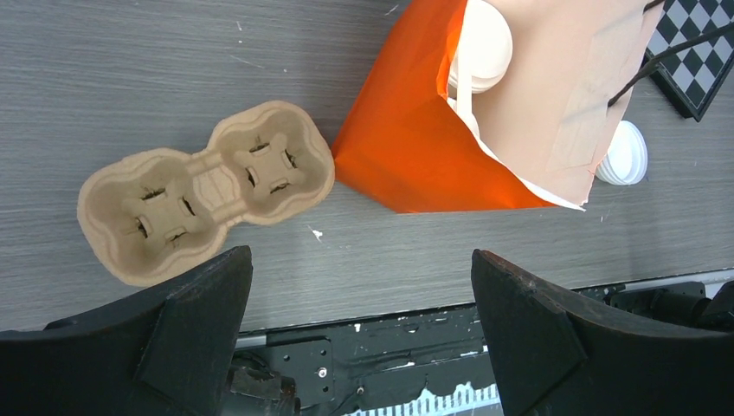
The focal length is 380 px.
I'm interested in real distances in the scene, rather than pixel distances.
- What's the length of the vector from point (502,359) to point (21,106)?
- 460 mm
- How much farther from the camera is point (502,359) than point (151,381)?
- 35 mm
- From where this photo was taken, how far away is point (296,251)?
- 419 mm
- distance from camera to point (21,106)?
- 350 mm
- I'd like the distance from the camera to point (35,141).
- 352 mm
